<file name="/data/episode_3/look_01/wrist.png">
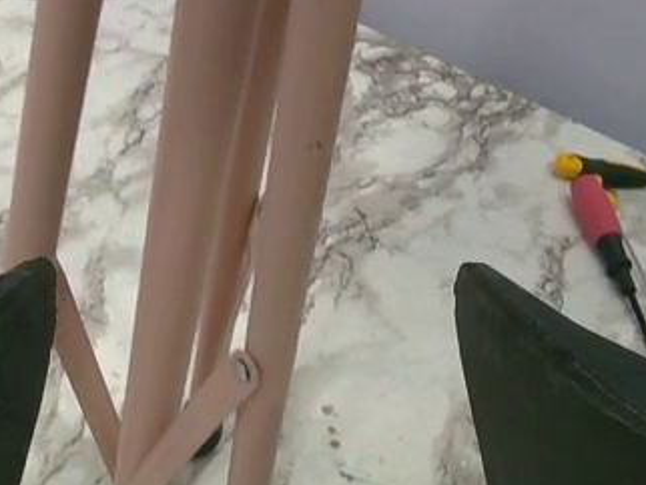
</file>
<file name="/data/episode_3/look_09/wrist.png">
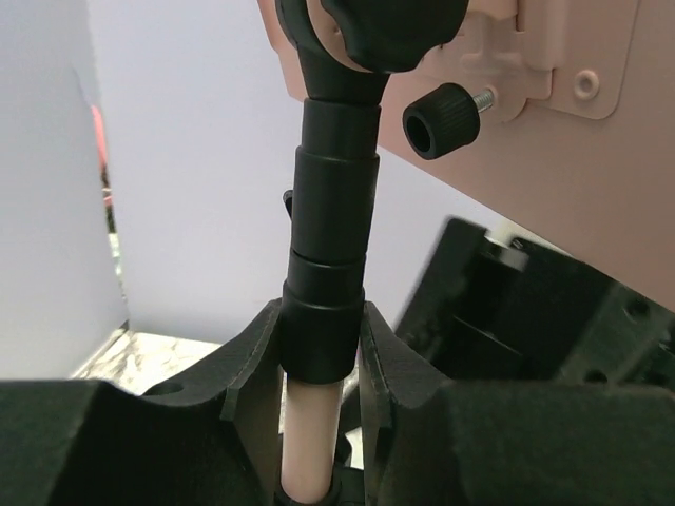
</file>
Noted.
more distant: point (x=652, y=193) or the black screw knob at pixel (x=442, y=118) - The black screw knob at pixel (x=442, y=118).
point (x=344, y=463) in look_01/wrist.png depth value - 36.9 centimeters.
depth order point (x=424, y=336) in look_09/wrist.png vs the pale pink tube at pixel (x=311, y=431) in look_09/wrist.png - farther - Point (x=424, y=336) in look_09/wrist.png.
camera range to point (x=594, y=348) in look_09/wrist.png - 16.3 centimeters.
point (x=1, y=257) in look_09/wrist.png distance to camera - 51.2 centimeters.
